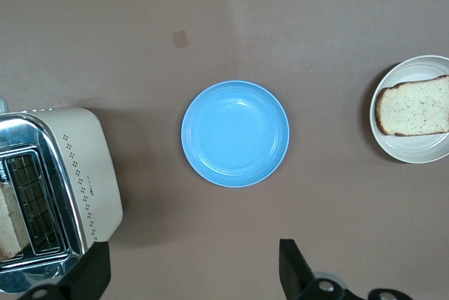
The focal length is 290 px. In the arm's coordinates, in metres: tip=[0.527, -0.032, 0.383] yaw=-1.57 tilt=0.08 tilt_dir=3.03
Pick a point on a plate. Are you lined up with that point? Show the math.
Plate: at (236, 127)
Going straight down, the gripper lands at: (211, 137)
Offset right in the picture ≈ 0.048 m
Offset up in the picture ≈ 0.019 m
Picture right, in the arm's axes = (cos(yaw), sin(yaw)) = (cos(-1.57), sin(-1.57)) = (0.001, -1.000)
Picture up, in the arm's axes = (-sin(yaw), cos(yaw)) = (1.000, 0.001)
Move = offset right × picture right + offset up × picture up = 0.048 × (0.001, -1.000) + 0.019 × (1.000, 0.001) = (0.019, -0.048) m
New position = tip + move = (0.527, -0.032) + (0.019, -0.048) = (0.546, -0.080) m
Distance to move = √(0.019² + (-0.048)²) = 0.052 m
Lined up (within 0.02 m)? 0.052 ≥ 0.02, so no
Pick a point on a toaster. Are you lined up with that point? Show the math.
Toaster: at (46, 153)
Going straight down, the gripper lands at: (211, 137)
Offset right in the picture ≈ -0.209 m
Offset up in the picture ≈ 0.012 m, ignoring height (the point only appears below the landing spot because of the viewpoint)
Picture right, in the arm's axes = (cos(yaw), sin(yaw)) = (cos(-1.57), sin(-1.57)) = (0.001, -1.000)
Picture up, in the arm's axes = (-sin(yaw), cos(yaw)) = (1.000, 0.001)
Move = offset right × picture right + offset up × picture up = -0.209 × (0.001, -1.000) + 0.012 × (1.000, 0.001) = (0.012, 0.209) m
New position = tip + move = (0.527, -0.032) + (0.012, 0.209) = (0.539, 0.177) m
Distance to move = √(0.012² + 0.209²) = 0.209 m
Lined up (within 0.02 m)? 0.209 ≥ 0.02, so no
